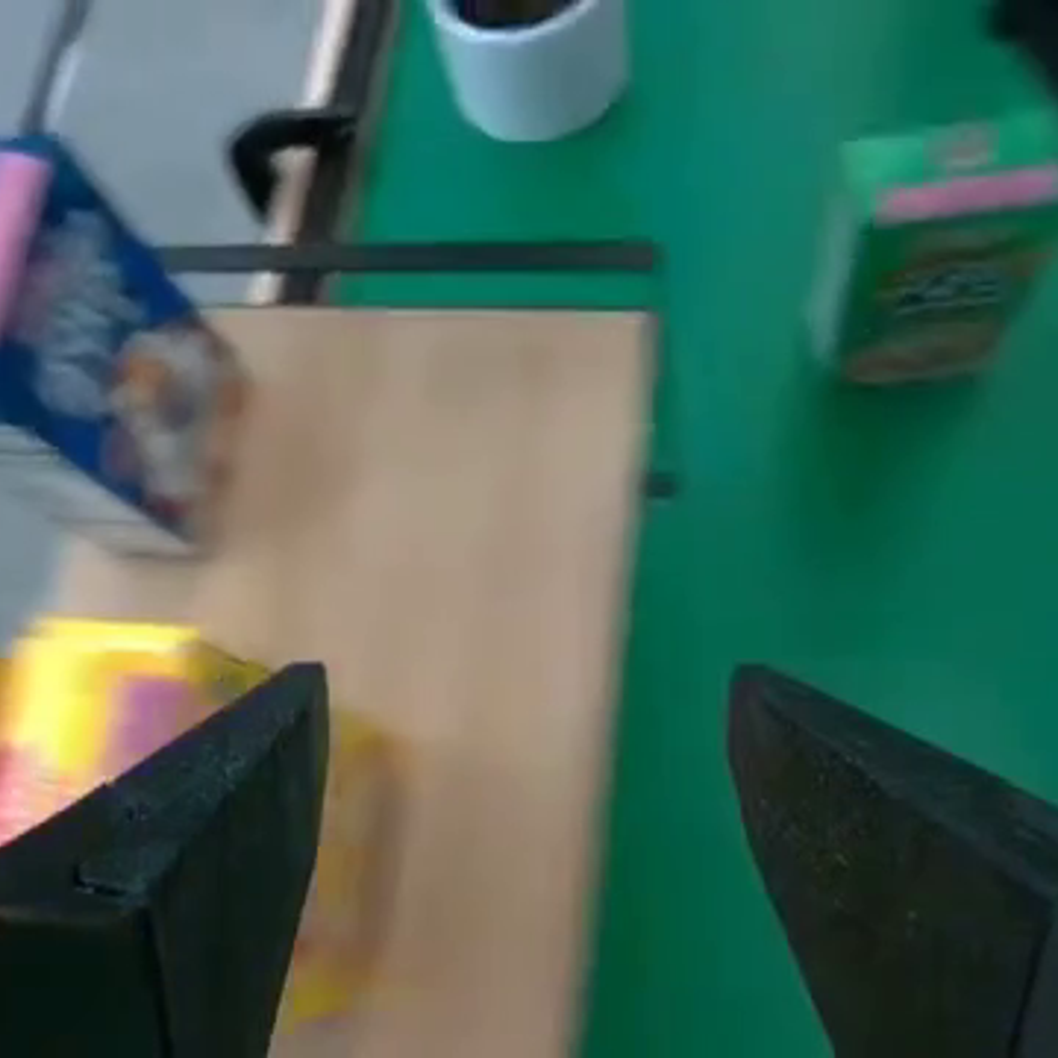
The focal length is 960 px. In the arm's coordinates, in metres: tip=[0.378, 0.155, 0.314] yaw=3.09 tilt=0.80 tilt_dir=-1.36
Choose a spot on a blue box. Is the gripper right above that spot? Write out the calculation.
Blue box: pixel (39, 339)
Where the gripper would land: (670, 888)
Gap right in the image ≈ -0.128 m
Gap up in the image ≈ 0.112 m
Image right, in the arm's axes = (cos(yaw), sin(yaw)) = (cos(3.09), sin(3.09)) = (-0.999, 0.052)
Image up, in the arm's axes = (-sin(yaw), cos(yaw)) = (-0.052, -0.999)
Move = gap right × image right + gap up × image up = -0.128 × (-0.999, 0.052) + 0.112 × (-0.052, -0.999) = (0.122, -0.119) m
Goal = tip + move = (0.378, 0.155) + (0.122, -0.119) = (0.500, 0.036) m
Distance to move = √(0.122² + (-0.119)²) = 0.170 m
Lined up (within 0.02 m)? 0.170 ≥ 0.02, so no
